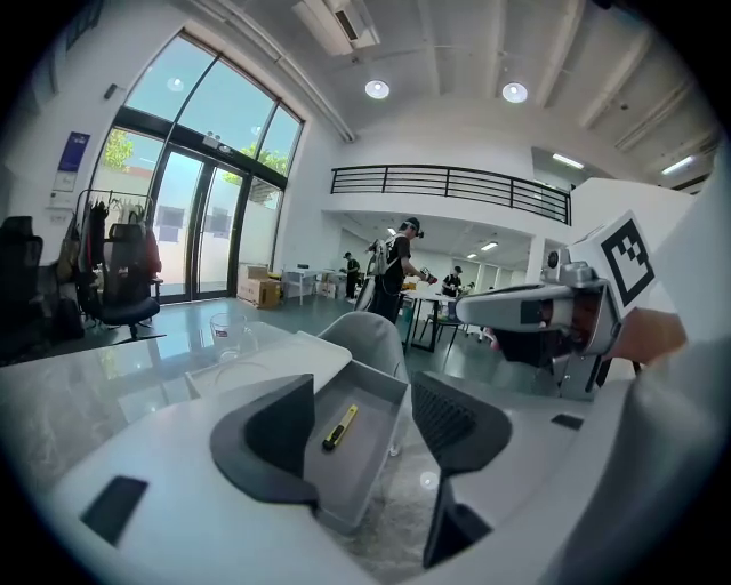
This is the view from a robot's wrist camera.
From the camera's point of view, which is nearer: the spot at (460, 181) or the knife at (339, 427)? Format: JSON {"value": "knife at (339, 427)"}
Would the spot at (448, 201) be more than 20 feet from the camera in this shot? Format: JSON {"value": false}
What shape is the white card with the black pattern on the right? Roughly square
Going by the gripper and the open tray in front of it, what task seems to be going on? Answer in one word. Grasping
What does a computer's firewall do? Filters network traffic
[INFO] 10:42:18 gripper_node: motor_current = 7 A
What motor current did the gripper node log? 7 A
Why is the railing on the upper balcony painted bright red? It's black, not red.
